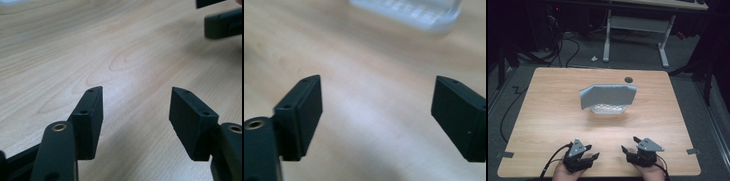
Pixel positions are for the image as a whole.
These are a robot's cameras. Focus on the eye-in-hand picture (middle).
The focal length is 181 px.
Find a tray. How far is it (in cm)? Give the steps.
Pixel: (403, 4)
Endpoints: (359, 7), (458, 7)
Size in pixels = 458 - 359 = 99 px
True size ~ 14.3 cm
Distance = focal length * true size / size in pixels = 181 * 14.3 / 99 = 26.1 cm
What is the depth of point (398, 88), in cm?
17.2
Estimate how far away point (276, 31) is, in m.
0.230
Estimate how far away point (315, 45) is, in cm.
21.1
